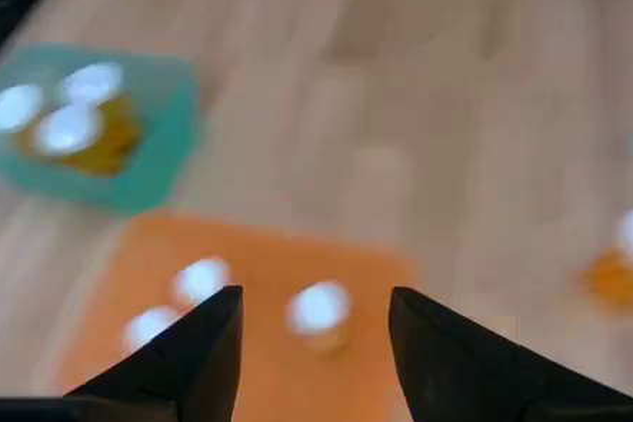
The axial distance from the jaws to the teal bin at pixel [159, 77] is 327 mm.
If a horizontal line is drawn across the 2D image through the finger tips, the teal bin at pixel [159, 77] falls above it.
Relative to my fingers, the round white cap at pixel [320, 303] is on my right.
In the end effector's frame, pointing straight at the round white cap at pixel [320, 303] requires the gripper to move down.
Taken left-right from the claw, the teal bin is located 110 mm left.
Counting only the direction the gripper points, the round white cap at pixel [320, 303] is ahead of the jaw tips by 137 mm.
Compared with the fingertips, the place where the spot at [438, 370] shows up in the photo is lower.
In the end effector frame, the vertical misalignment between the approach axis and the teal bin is 47 mm up.
